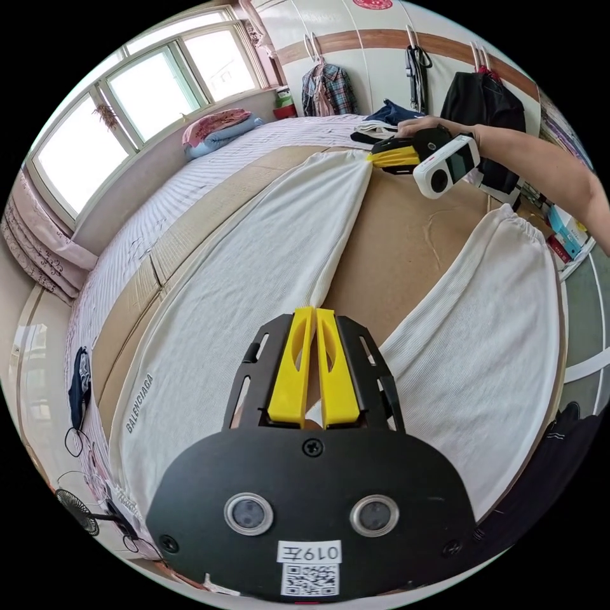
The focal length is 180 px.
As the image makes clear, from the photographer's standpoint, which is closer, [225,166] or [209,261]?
[209,261]

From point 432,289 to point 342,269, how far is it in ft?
0.47

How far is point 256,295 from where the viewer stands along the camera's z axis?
29.6cm

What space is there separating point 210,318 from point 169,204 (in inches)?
43.07

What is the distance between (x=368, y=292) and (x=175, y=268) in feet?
1.63

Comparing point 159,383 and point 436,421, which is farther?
point 159,383

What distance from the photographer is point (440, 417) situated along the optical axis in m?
0.16

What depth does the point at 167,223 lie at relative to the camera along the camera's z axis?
0.67 metres

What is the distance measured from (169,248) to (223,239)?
0.28 meters

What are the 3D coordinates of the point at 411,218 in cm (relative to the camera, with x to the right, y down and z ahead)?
(21.0, -18.2, 29.6)

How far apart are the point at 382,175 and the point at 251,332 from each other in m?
0.49

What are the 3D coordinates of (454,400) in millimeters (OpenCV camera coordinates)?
(190, 117, 165)

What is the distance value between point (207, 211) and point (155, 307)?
1.172 ft

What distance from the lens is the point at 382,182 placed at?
13.95 inches

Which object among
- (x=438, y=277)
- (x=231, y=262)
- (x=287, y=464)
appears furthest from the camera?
(x=231, y=262)

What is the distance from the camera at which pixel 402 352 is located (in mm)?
205

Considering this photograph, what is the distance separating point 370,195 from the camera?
0.34 metres

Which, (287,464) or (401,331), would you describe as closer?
(287,464)

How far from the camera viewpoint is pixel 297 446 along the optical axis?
4.8 cm

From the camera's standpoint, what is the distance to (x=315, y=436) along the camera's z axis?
0.166 ft

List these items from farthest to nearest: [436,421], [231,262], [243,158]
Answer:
[243,158], [231,262], [436,421]

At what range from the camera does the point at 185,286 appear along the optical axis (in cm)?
35.7

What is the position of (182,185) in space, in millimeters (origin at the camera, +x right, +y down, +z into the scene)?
(-882, -877, 898)
